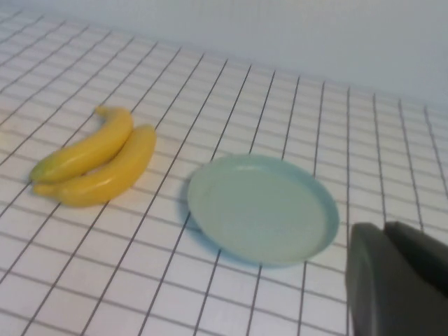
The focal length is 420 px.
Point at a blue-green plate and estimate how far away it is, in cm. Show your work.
Position in the image: (259, 206)
Endpoints: (187, 191), (337, 228)
Size in pixels = sqrt((337 - 187)^2 + (228 - 191)^2) = 154 px
True size: about 19.0 cm
Distance from the camera = focal length * true size / size in pixels = 420 * 19.0 / 154 = 51.8 cm
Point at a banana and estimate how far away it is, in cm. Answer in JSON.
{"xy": [77, 159], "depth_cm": 51.4}
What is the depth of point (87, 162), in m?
0.520
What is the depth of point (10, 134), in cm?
59.4
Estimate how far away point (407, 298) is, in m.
0.071
